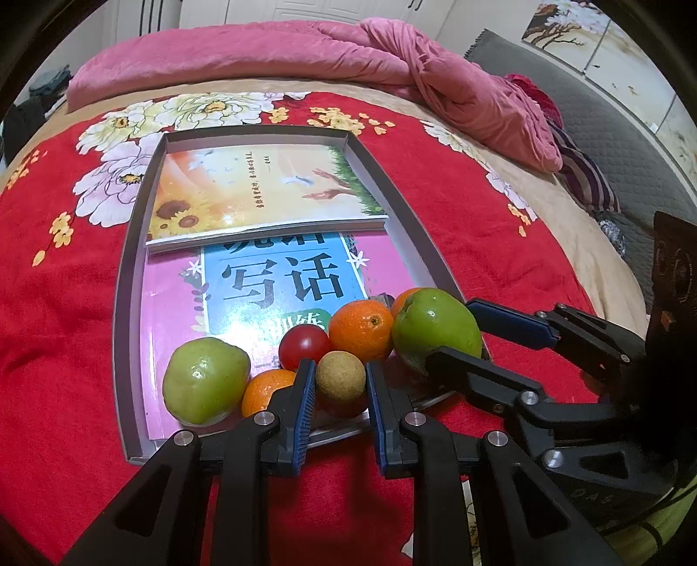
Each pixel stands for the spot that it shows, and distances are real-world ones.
The segment joining the spot at 410,414 and the spot at 252,107 has a length of 423 mm.
The spot at 252,107 is at a depth of 308 mm.
Checking the spot at 512,257 against the spot at 272,243, the farther from the camera turns out to be the spot at 512,257.
How much farther the spot at 197,116 is than the spot at 443,420 from the camera: 104 mm.
Along the camera's viewing axis, the spot at 417,379 is 165 mm out.
The scene depth at the spot at 410,414 is 80 mm.
